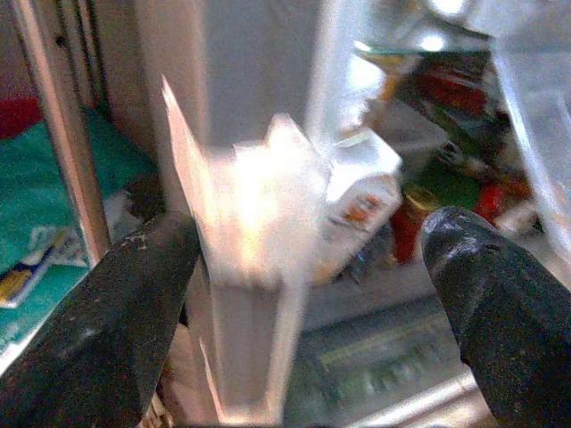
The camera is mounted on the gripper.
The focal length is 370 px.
Estimate the distance from the camera to the small carton at (361, 192).
[1] 7 inches
[2] 2 inches
[3] 12 inches
[4] 4 inches
3
please estimate depth for the spot at (212, 284)
[1] 4 inches
[2] 8 inches
1
What's the camera's distance to the spot at (86, 150)?
[1] 9 inches
[2] 13 inches
1
So how far away from us is the spot at (230, 251) in this picture?
[1] 2 inches
[2] 3 inches
2
Find the distance between the spot at (301, 143) and the camera.
[1] 3 inches
[2] 11 inches
[3] 6 inches
1
Of the spot at (331, 387) and the spot at (366, 62), which is a longer way from the camera?
[1] the spot at (331, 387)
[2] the spot at (366, 62)
1
